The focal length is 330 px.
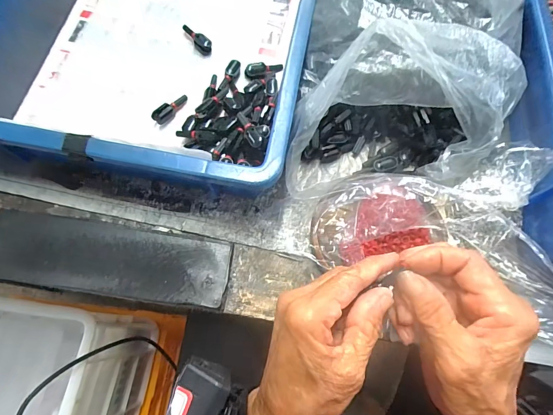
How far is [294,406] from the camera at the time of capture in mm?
181

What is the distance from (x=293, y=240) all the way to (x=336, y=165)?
89 mm

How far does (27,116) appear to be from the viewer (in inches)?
12.21

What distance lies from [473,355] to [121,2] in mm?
468

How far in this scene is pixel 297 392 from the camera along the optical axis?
182mm

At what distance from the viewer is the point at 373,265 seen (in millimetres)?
209

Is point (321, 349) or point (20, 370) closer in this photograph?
point (321, 349)

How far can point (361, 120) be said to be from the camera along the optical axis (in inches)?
12.87

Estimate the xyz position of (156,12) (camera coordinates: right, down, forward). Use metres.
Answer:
(-0.137, -0.222, 0.372)

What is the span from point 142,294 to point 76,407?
212mm

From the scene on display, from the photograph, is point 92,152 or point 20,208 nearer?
point 92,152

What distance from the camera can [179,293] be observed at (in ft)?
0.895

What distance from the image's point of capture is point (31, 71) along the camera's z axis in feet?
1.102

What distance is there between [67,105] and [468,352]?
1.277 feet

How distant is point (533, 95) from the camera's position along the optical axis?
0.301 m

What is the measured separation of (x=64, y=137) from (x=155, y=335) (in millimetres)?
474

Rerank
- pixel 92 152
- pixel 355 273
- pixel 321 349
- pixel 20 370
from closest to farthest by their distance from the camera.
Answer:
pixel 321 349, pixel 355 273, pixel 92 152, pixel 20 370

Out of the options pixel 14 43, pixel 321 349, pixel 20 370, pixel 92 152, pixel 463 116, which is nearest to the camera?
pixel 321 349

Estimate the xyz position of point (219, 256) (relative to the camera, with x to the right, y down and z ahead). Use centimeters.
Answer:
(-4.9, 4.2, 28.2)

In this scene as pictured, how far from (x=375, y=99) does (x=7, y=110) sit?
0.345 m

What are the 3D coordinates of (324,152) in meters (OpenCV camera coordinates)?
(0.047, -0.054, 0.326)

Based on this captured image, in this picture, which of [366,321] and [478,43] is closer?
[366,321]

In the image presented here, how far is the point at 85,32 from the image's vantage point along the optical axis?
36.0 centimetres
